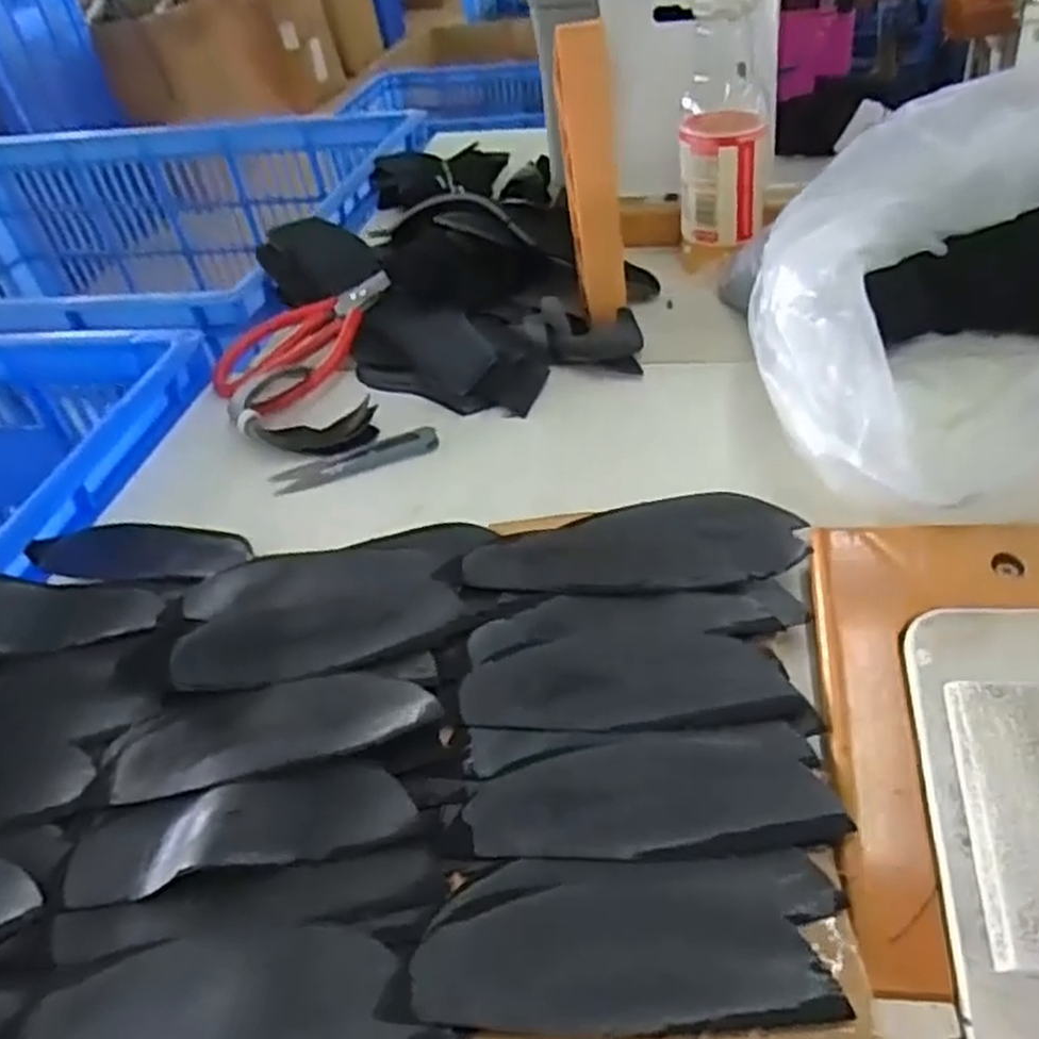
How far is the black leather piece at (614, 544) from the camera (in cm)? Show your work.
Endpoints: (462, 566), (805, 541)
True span ≈ 17.4 cm
Apparent span = sqrt((805 - 462)^2 + (566 - 541)^2) = 344 px
Focal length ≈ 840 px
Distance from the camera = focal length * true span / apparent span = 840 * 17.4 / 344 = 42.5 cm
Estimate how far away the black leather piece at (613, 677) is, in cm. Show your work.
Endpoints: (459, 688), (787, 677)
True span ≈ 14.1 cm
Apparent span = sqrt((787 - 459)^2 + (688 - 677)^2) = 328 px
Distance from the camera = focal length * true span / apparent span = 840 * 14.1 / 328 = 36.1 cm
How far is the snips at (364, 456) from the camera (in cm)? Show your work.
Endpoints: (276, 485), (437, 436)
True span ≈ 10.3 cm
Apparent span = sqrt((437 - 276)^2 + (485 - 436)^2) = 168 px
Distance from the camera = focal length * true span / apparent span = 840 * 10.3 / 168 = 51.5 cm
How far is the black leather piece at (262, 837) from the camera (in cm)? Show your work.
Endpoints: (63, 879), (415, 803)
True span ≈ 14.0 cm
Apparent span = sqrt((415 - 63)^2 + (879 - 803)^2) = 360 px
Distance from the camera = focal length * true span / apparent span = 840 * 14.0 / 360 = 32.7 cm
